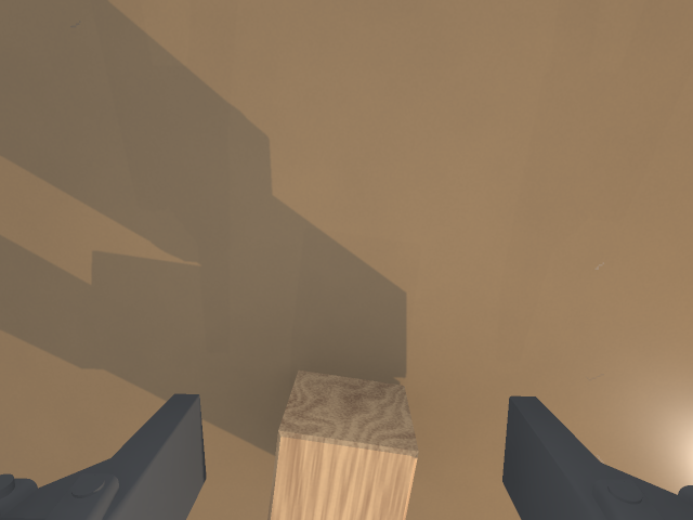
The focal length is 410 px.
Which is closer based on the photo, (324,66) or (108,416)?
(324,66)

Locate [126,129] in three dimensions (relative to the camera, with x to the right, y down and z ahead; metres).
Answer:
(-0.058, -0.035, 0.108)

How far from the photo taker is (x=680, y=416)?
11.7cm

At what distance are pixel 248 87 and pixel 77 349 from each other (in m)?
0.090

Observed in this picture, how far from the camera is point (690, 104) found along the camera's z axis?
102 mm

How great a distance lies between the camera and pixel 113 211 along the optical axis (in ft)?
0.367

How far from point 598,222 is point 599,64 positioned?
0.039m

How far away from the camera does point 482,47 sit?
10.1cm

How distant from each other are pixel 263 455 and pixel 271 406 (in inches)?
0.65

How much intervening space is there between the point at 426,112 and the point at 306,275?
0.054m

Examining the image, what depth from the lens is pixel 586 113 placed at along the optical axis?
103 mm

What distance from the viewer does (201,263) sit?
0.114 m

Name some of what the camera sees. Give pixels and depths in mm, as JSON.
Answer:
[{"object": "block", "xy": [343, 451], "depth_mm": 88}]

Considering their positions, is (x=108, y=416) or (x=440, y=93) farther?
(x=108, y=416)

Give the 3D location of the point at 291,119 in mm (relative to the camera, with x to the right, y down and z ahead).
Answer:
(-14, -36, 106)

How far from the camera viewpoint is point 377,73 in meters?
0.103

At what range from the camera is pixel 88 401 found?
0.403 feet
